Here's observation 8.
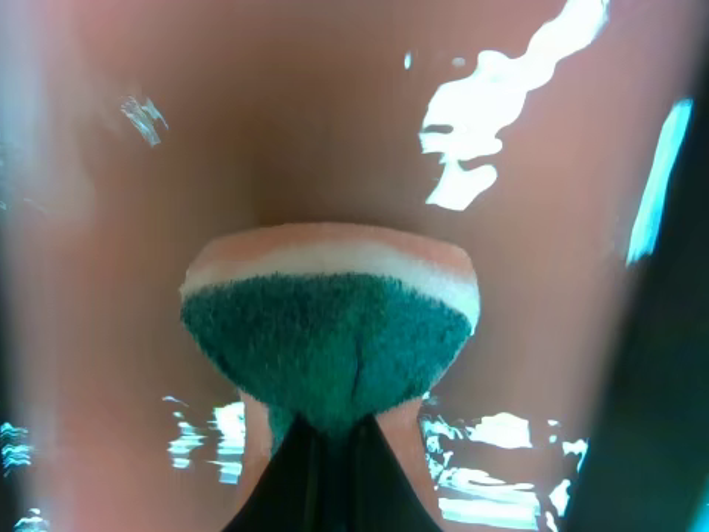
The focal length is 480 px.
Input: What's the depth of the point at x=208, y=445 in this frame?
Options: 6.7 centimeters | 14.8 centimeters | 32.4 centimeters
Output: 14.8 centimeters
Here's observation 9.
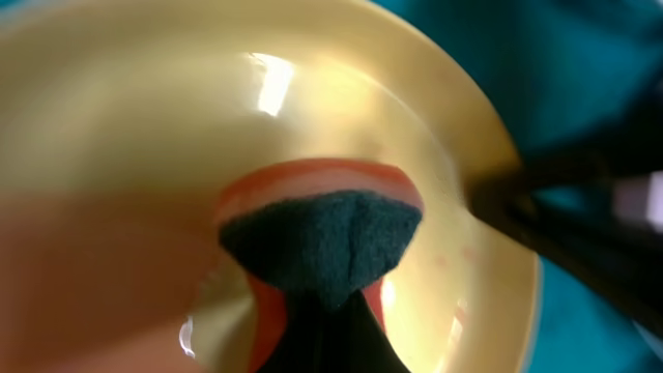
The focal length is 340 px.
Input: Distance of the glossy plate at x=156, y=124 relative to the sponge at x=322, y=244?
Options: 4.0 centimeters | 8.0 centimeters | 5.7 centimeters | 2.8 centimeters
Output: 5.7 centimeters
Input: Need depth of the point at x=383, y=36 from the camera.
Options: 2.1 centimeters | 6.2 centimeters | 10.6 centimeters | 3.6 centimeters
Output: 10.6 centimeters
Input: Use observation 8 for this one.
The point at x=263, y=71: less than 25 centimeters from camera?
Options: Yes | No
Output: Yes
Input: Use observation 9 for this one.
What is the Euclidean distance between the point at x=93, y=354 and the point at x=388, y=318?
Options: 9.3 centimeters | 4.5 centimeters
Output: 9.3 centimeters
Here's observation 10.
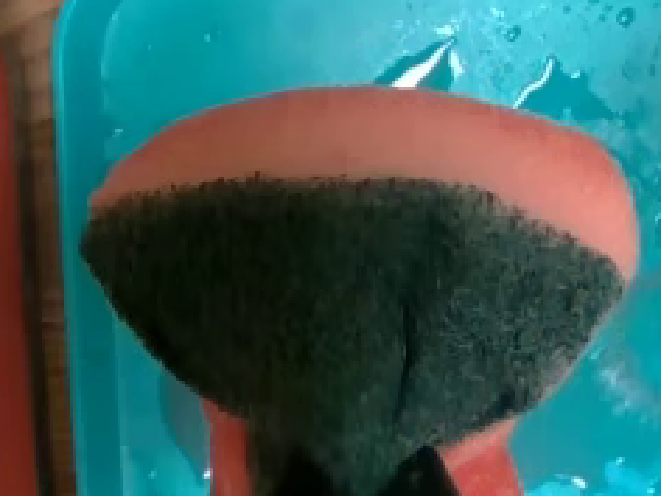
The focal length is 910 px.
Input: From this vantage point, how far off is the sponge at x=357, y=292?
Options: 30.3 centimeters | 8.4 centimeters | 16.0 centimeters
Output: 8.4 centimeters
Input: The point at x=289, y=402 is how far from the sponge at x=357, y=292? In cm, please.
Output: 1.2 centimeters
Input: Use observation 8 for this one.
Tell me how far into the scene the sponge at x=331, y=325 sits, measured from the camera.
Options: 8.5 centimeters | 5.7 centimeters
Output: 8.5 centimeters
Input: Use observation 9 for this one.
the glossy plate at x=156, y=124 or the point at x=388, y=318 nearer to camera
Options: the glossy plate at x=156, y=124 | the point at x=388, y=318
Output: the glossy plate at x=156, y=124
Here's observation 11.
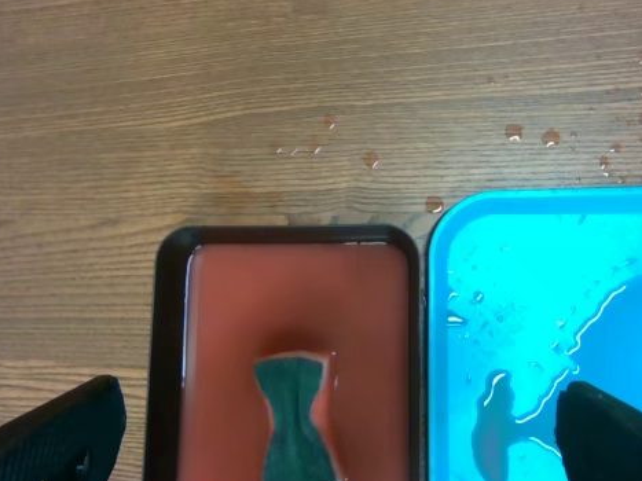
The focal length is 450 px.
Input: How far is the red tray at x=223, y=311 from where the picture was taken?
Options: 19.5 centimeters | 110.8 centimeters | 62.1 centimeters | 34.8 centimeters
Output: 34.8 centimeters
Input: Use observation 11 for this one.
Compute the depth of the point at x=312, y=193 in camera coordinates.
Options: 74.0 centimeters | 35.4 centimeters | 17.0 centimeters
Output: 35.4 centimeters
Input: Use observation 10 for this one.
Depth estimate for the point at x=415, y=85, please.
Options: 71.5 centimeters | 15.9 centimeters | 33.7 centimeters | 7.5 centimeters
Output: 33.7 centimeters
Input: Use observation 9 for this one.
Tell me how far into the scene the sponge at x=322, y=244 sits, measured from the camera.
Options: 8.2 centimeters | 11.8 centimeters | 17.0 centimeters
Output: 8.2 centimeters
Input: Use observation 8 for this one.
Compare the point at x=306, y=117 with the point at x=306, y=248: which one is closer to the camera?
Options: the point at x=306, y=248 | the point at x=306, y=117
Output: the point at x=306, y=248
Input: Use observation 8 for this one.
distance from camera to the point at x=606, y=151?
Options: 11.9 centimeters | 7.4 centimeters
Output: 11.9 centimeters
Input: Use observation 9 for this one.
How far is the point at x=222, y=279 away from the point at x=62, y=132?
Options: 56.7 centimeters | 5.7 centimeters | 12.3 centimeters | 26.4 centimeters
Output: 5.7 centimeters
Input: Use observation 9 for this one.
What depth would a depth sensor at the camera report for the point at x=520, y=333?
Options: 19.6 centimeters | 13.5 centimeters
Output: 13.5 centimeters
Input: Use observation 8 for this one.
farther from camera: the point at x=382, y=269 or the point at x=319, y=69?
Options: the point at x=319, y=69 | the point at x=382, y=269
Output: the point at x=319, y=69
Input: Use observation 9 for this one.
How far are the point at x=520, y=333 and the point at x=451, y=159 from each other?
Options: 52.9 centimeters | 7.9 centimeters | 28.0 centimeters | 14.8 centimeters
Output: 7.9 centimeters
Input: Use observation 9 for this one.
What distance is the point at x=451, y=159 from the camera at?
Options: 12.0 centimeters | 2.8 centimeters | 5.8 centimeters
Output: 12.0 centimeters
